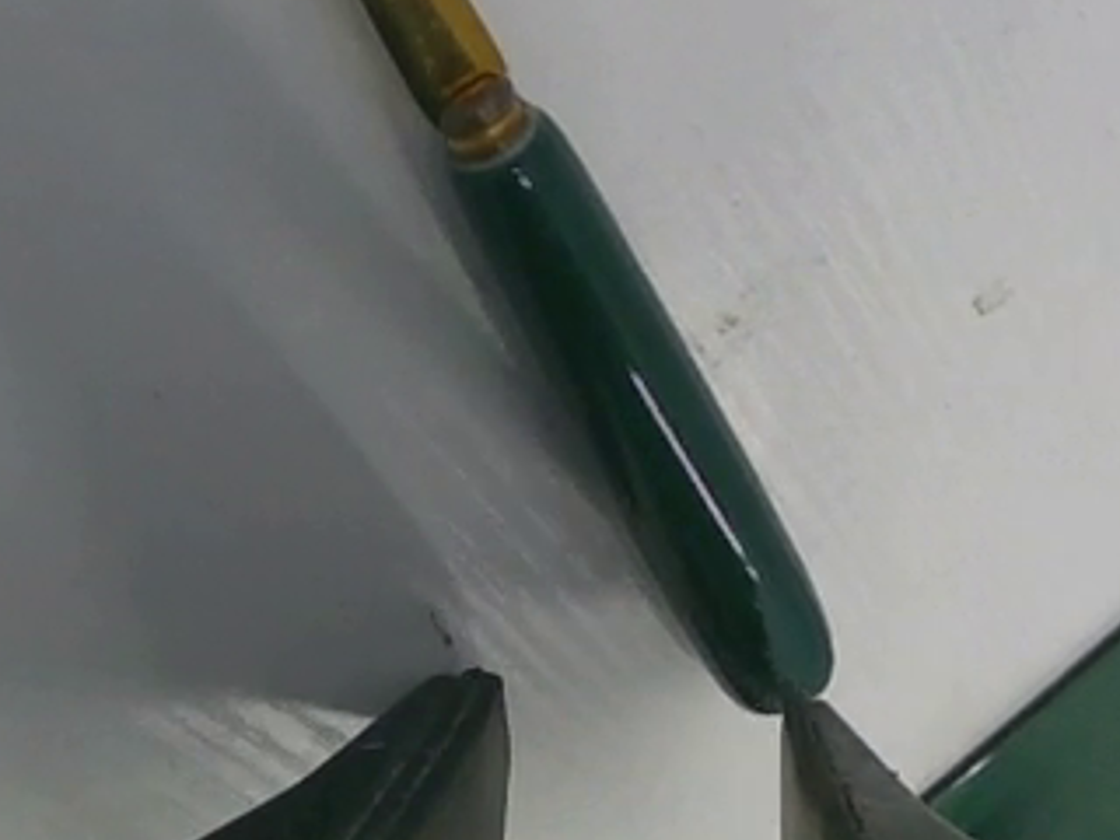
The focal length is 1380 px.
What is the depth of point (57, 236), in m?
0.10
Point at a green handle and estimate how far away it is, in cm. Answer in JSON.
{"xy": [698, 509], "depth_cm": 13.8}
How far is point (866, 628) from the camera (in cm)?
17.5
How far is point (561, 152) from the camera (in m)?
0.12
